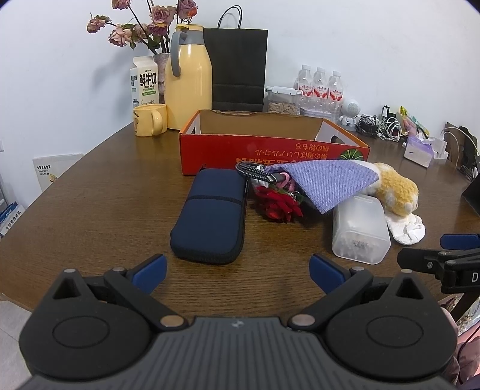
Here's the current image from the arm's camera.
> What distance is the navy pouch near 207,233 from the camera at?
Approximately 0.21m
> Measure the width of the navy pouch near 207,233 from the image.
Approximately 0.07m
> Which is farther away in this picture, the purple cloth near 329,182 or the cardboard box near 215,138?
The cardboard box
